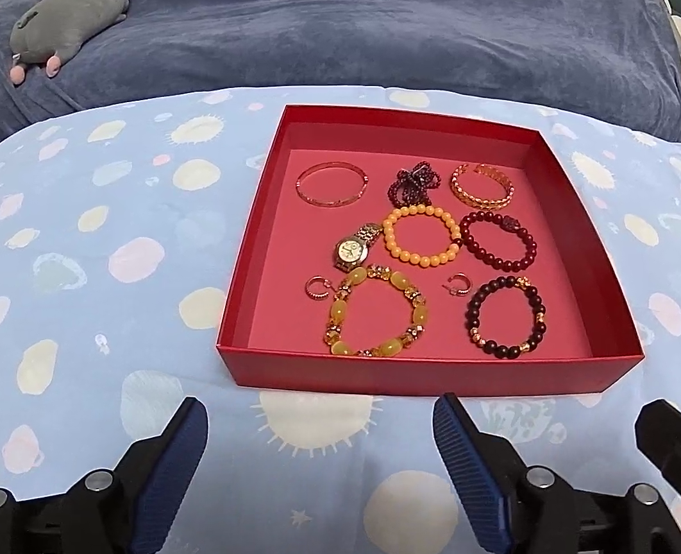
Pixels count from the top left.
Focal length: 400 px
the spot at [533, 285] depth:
0.26 metres.
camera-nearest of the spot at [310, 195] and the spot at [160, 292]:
The spot at [160, 292].
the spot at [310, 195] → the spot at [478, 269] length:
0.15 metres.
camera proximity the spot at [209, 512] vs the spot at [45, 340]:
The spot at [209, 512].
